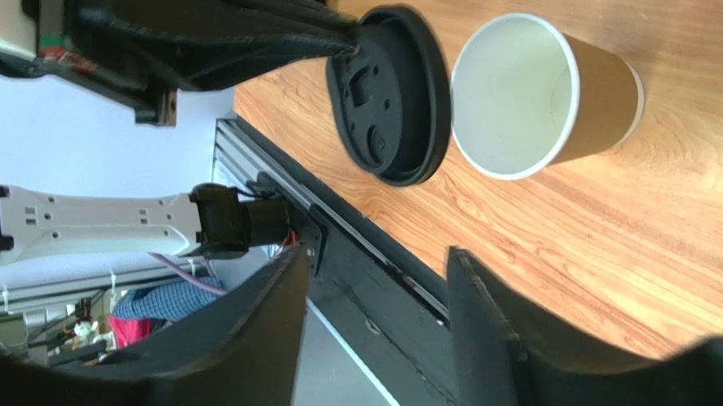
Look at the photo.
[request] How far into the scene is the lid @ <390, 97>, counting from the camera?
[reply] Roughly 22.6cm
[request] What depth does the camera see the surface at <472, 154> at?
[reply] Roughly 30.2cm
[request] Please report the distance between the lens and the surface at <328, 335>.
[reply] Roughly 64.5cm
